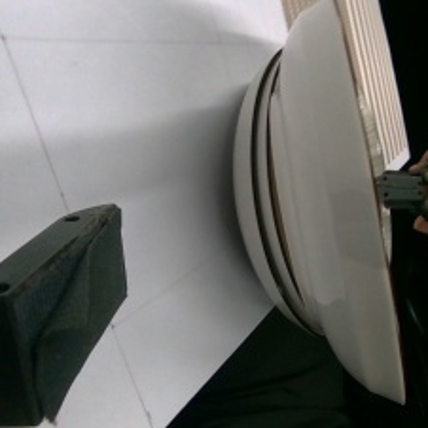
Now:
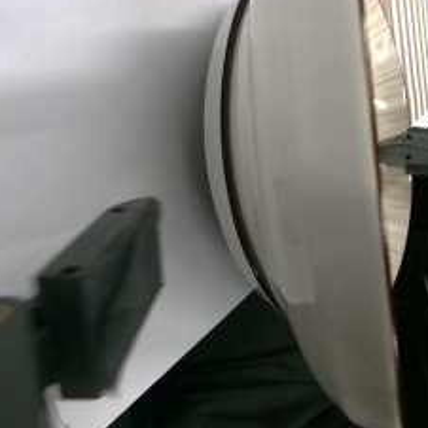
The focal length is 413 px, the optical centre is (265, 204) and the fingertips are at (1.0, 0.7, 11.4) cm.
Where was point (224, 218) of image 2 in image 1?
[252, 246]
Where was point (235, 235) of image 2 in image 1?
[263, 258]
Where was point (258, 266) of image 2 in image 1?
[284, 281]
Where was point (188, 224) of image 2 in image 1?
[219, 257]
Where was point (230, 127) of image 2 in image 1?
[260, 169]
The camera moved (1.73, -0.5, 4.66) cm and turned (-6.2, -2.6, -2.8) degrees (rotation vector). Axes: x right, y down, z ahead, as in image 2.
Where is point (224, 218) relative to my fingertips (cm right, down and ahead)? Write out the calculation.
Match in image 1: (252, 246)
Lens distortion: small
Without the rotation = (252, 246) rotated by (6.2, 2.6, 2.8) degrees = (270, 201)
Parallax in x = 270 - 224 = 46 px
Pixels from centre = 270 - 265 = 5 px
Depth = (focal length * move right - pixels from centre * move ahead) / parallax = (413 * 1.73 - 5 * 4.66) / 46 = (714.49 - 23.3) / 46 = 691.19 / 46 = 15.0 cm
Right of the camera = (x - centre x) * depth / focal length = (224 - 265) * 15.0 / 413 = -1.5 cm
Down from the camera = (y - centre y) * depth / focal length = (218 - 204) * 15.0 / 413 = 0.5 cm
Offset = (right, down, depth) - fingertips = (-1.5, 0.5, 15.0) - (1.0, 0.7, 11.4) = (-2.5, -0.2, 3.6) cm
Is that point where the fingertips would close? no
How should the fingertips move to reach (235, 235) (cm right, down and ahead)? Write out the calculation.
Match in image 1: (263, 258)
Lens distortion: small
Without the rotation = (263, 258) rotated by (6.2, 2.6, 2.8) degrees = (280, 213)
Parallax in x = 280 - 235 = 45 px
Pixels from centre = 280 - 265 = 15 px
Depth = (focal length * move right - pixels from centre * move ahead) / parallax = (413 * 1.73 - 15 * 4.66) / 45 = (714.49 - 69.9) / 45 = 644.59 / 45 = 14.3 cm
Right of the camera = (x - centre x) * depth / focal length = (235 - 265) * 14.3 / 413 = -1.0 cm
Down from the camera = (y - centre y) * depth / focal length = (235 - 204) * 14.3 / 413 = 1.1 cm
Offset = (right, down, depth) - fingertips = (-1.0, 1.1, 14.3) - (1.0, 0.7, 11.4) = (-2.0, 0.4, 2.9) cm
Is that point where the fingertips would close? no
